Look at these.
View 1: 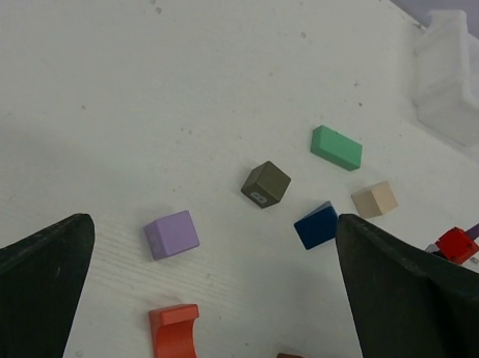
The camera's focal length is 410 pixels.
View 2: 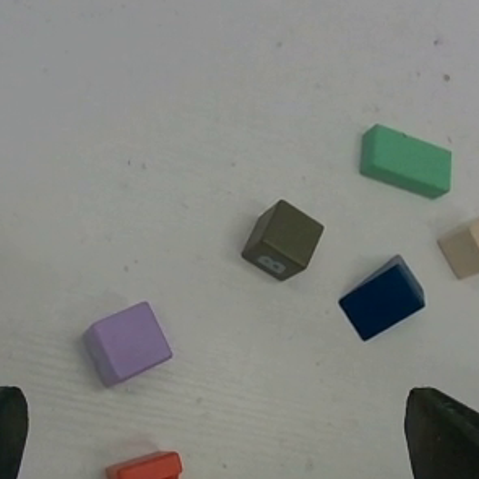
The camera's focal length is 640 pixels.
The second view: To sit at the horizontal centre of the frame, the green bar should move left.
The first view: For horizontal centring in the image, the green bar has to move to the left.
